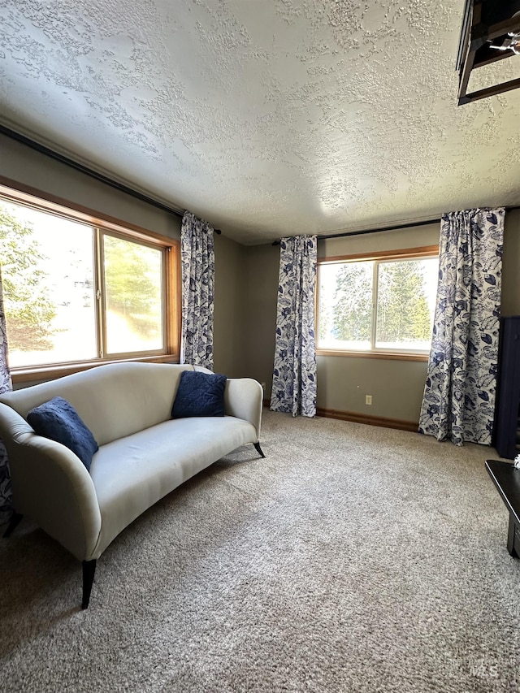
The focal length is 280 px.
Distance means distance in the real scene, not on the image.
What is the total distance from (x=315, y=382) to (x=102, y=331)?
8.11 feet

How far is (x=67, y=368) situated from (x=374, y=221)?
3.29 m

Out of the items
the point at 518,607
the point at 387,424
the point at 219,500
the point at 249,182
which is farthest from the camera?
the point at 387,424

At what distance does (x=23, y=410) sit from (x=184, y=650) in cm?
141

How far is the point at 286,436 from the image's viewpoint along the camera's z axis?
10.0 ft

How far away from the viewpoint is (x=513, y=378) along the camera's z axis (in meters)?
2.55

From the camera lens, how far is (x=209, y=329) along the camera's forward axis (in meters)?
3.28

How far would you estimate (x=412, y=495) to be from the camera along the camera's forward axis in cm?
202

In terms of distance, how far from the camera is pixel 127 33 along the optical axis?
1.13 metres

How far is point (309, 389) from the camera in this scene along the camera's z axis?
12.0 feet

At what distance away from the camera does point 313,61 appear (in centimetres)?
124

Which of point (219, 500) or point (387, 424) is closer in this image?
point (219, 500)

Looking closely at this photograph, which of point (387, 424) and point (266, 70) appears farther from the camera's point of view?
point (387, 424)

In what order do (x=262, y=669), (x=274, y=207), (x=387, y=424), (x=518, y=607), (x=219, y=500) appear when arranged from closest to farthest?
(x=262, y=669), (x=518, y=607), (x=219, y=500), (x=274, y=207), (x=387, y=424)

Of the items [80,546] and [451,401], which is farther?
[451,401]

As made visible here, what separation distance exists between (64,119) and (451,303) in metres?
3.46

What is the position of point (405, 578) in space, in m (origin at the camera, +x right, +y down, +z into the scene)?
(0.69, 1.10, 1.35)

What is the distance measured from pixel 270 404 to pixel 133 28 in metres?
3.70

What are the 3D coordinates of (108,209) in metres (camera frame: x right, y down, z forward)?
(-1.26, -1.14, 2.37)

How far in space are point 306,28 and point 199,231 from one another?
2153mm

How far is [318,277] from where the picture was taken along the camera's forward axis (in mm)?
3816

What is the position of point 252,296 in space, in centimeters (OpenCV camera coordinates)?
(-11, -73, 421)

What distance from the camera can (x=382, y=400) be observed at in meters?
3.43
